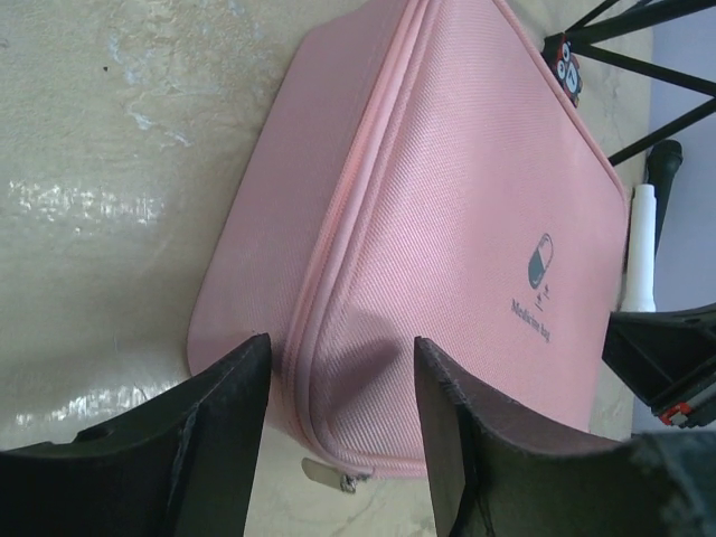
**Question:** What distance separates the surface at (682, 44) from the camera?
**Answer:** 717 mm

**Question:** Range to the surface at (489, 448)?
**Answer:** 66 mm

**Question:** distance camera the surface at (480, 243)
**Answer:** 193 mm

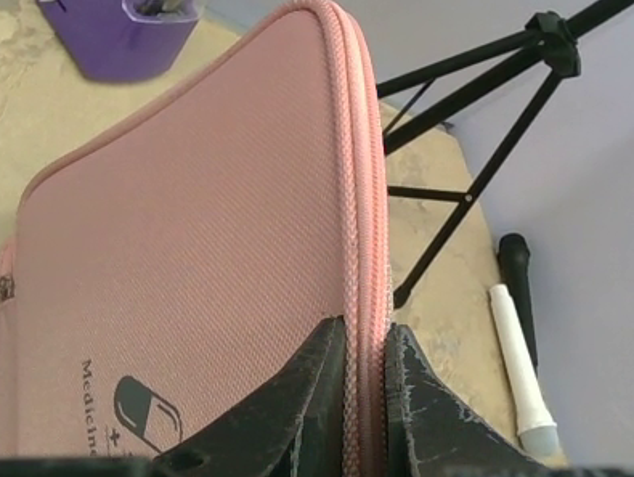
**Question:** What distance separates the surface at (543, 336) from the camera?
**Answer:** 890 mm

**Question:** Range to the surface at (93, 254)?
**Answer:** 231 mm

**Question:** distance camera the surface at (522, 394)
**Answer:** 768 mm

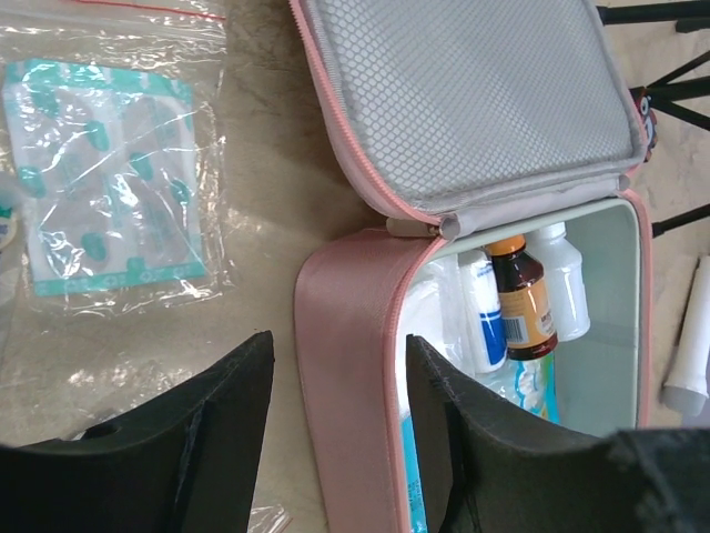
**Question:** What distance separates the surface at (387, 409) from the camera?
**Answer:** 170 mm

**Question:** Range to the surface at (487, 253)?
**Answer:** 281 mm

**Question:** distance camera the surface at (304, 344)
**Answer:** 229 mm

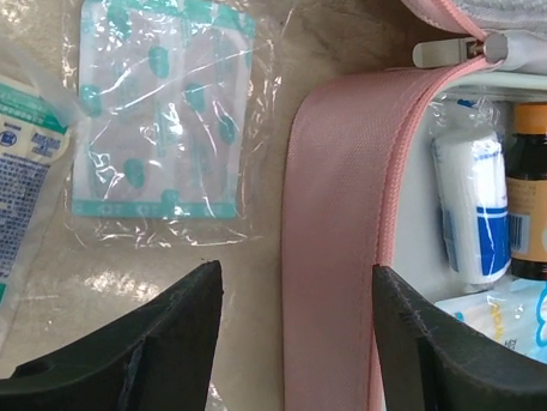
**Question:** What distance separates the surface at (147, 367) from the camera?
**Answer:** 85 mm

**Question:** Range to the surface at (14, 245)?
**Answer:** 179 mm

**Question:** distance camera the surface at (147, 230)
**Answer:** 199 mm

